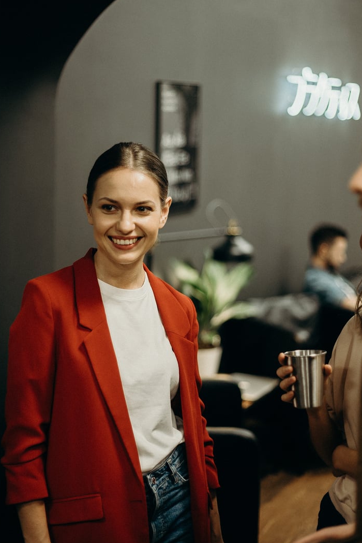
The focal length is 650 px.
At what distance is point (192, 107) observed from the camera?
4.88 meters

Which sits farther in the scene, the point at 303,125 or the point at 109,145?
the point at 303,125

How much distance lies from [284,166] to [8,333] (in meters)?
4.18

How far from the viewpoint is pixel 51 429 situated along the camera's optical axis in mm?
1519

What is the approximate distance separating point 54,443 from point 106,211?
555 mm

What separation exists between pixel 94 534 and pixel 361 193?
1.02 meters

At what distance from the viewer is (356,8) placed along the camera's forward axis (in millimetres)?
6829

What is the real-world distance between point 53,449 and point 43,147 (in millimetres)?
1220

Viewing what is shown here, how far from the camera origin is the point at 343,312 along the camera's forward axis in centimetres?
435

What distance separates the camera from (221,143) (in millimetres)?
5273

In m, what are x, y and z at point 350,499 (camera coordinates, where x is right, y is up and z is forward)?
(0.40, -0.53, 1.53)

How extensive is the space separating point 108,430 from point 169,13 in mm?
3803

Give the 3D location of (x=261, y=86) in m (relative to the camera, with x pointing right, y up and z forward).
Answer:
(0.70, 1.61, 5.63)

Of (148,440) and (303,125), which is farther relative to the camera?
(303,125)

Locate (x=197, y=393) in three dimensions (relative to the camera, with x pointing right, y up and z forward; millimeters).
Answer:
(43, -321, 1724)

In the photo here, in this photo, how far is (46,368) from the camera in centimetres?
149

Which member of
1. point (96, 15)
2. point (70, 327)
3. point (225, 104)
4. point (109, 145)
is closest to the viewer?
point (70, 327)

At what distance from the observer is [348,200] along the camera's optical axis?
696 cm

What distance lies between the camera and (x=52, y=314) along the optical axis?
1512 millimetres

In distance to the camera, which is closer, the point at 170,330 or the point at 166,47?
the point at 170,330

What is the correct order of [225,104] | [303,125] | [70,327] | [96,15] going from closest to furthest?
1. [70,327]
2. [96,15]
3. [225,104]
4. [303,125]

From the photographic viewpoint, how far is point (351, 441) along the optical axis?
154 centimetres

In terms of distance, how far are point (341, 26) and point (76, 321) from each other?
6.04 metres
